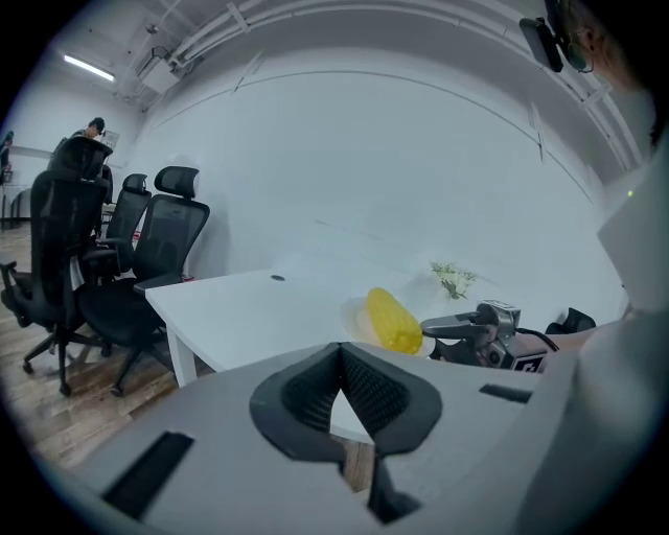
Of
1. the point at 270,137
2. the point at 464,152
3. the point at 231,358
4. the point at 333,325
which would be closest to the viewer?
the point at 231,358

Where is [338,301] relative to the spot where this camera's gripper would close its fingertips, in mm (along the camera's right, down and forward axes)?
(1, 102, 589)

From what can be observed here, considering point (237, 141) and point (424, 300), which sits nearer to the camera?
point (424, 300)

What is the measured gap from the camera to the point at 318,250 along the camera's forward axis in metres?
0.821

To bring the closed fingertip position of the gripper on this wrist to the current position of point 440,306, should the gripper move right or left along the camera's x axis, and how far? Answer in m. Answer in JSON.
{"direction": "right", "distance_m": 0.434}

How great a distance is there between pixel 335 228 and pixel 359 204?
174 millimetres

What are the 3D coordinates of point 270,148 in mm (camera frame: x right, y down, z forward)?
(-425, -764, 835)

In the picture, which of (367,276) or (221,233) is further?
(221,233)

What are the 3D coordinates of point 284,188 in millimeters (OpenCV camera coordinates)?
(-297, -455, 834)

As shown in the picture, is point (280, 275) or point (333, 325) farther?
point (280, 275)

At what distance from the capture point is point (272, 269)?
2.802 feet

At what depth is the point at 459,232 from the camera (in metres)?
0.678

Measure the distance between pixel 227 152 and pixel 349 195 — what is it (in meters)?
1.044

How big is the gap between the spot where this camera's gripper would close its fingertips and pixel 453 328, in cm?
19.8

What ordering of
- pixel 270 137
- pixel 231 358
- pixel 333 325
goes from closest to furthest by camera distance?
1. pixel 231 358
2. pixel 333 325
3. pixel 270 137

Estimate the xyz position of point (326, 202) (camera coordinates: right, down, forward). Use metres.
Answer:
(-0.050, -0.343, 0.795)

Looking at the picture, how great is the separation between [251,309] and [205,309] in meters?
0.124

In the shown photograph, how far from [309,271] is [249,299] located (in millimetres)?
409

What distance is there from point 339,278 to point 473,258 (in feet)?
2.359

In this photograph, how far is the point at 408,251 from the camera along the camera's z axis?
2.421 feet

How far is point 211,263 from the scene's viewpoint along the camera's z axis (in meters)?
0.981

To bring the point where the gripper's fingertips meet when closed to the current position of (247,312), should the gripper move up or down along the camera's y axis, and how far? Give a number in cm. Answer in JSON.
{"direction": "down", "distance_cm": 7.2}

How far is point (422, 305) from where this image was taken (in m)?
0.740

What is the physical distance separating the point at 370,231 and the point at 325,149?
0.539m

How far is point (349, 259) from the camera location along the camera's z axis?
795 millimetres

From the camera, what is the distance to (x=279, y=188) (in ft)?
2.756

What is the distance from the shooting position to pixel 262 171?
0.854 metres
